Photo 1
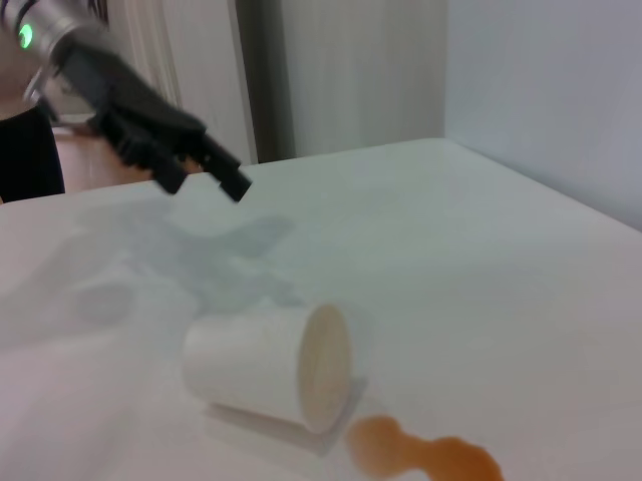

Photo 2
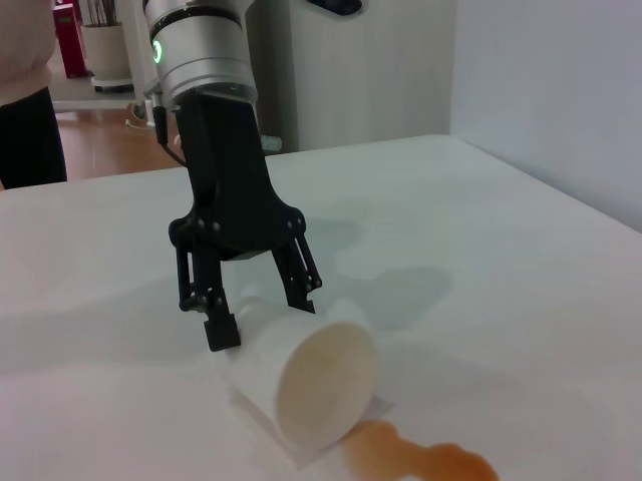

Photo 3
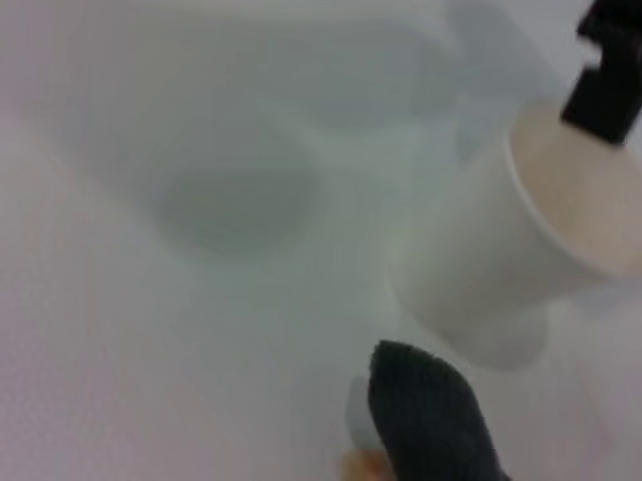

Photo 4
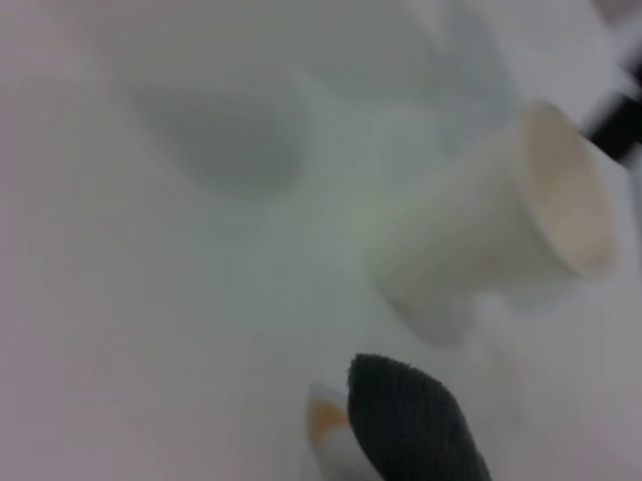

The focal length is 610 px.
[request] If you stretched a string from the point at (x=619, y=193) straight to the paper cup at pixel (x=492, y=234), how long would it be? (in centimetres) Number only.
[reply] 35.0
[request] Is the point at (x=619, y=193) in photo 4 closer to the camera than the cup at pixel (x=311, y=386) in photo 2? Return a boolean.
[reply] false
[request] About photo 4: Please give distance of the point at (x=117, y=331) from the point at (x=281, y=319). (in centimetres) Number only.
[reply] 6.1
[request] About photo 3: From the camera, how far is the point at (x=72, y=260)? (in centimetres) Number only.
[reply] 19.1
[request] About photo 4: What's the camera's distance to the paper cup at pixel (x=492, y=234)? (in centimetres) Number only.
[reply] 21.1
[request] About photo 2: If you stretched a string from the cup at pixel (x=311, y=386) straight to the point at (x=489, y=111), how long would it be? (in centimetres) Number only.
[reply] 52.2
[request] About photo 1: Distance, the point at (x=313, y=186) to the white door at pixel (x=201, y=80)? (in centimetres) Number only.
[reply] 151.7
